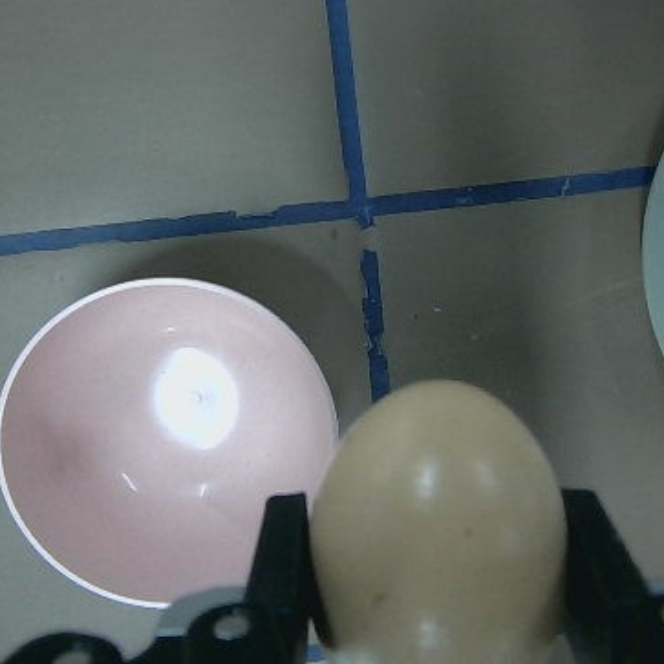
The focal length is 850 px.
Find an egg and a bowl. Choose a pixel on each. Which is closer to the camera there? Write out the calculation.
Egg: at (438, 524), depth ≈ 13.5 cm
Bowl: at (165, 405), depth ≈ 42.7 cm
Comparison: 13.5 < 42.7
Answer: egg
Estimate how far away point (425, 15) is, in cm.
41.5
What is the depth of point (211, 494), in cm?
42.8
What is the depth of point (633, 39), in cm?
42.1
